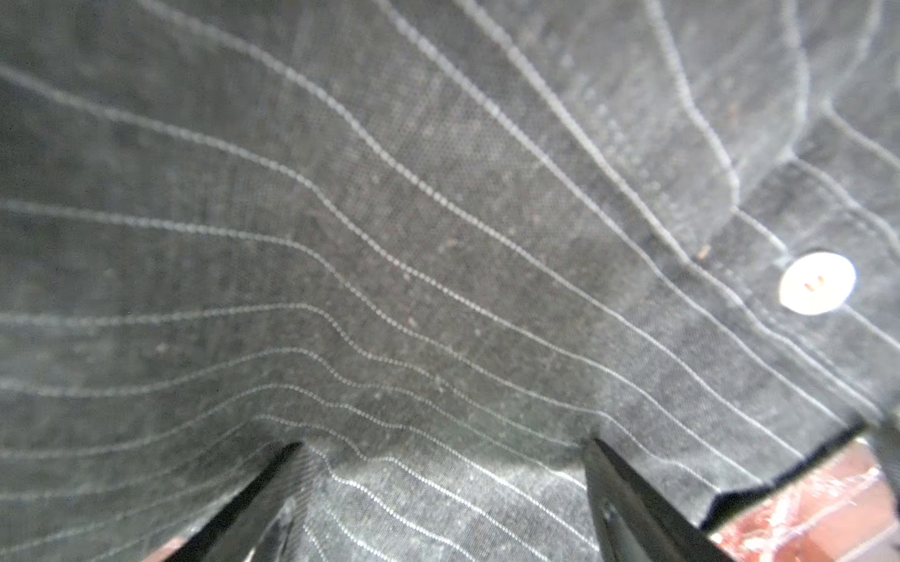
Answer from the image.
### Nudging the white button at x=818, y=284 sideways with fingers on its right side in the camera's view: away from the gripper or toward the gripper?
toward the gripper

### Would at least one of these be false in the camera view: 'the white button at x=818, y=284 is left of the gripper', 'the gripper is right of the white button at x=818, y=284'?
yes

